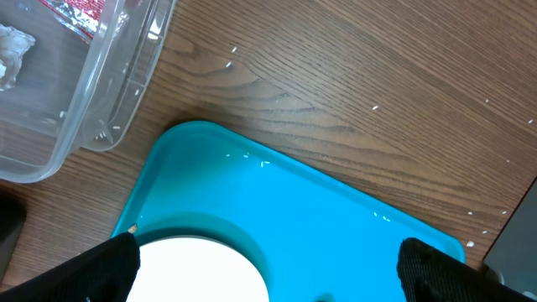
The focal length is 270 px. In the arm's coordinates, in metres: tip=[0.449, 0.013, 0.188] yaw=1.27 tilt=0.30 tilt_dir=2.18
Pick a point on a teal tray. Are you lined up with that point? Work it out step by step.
Teal tray: pixel (222, 190)
Spot straight below the gripper: (233, 145)
Error right in the image ≈ -0.011 m
Error up in the image ≈ -0.048 m
Image right, in the arm's axes = (cos(yaw), sin(yaw)) = (cos(1.27), sin(1.27)) = (0.296, 0.955)
Image up, in the arm's axes = (-sin(yaw), cos(yaw)) = (-0.955, 0.296)
Move = error right × image right + error up × image up = -0.011 × (0.296, 0.955) + (-0.048) × (-0.955, 0.296) = (0.043, -0.025) m
Target = tip + move = (0.449, 0.013) + (0.043, -0.025) = (0.492, -0.012) m
Length of the move = √(0.043² + (-0.025)²) = 0.050 m
Lined up (within 0.02 m)? 0.050 ≥ 0.02, so no
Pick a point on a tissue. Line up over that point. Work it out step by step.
Tissue: pixel (18, 41)
Spot straight below the gripper: (233, 145)
Error right in the image ≈ -0.172 m
Error up in the image ≈ 0.090 m
Image right, in the arm's axes = (cos(yaw), sin(yaw)) = (cos(1.27), sin(1.27)) = (0.296, 0.955)
Image up, in the arm's axes = (-sin(yaw), cos(yaw)) = (-0.955, 0.296)
Move = error right × image right + error up × image up = -0.172 × (0.296, 0.955) + 0.090 × (-0.955, 0.296) = (-0.137, -0.138) m
Target = tip + move = (0.449, 0.013) + (-0.137, -0.138) = (0.312, -0.125) m
Length of the move = √((-0.137)² + (-0.138)²) = 0.194 m
Lined up before the move (within 0.02 m)? 0.194 ≥ 0.02, so no
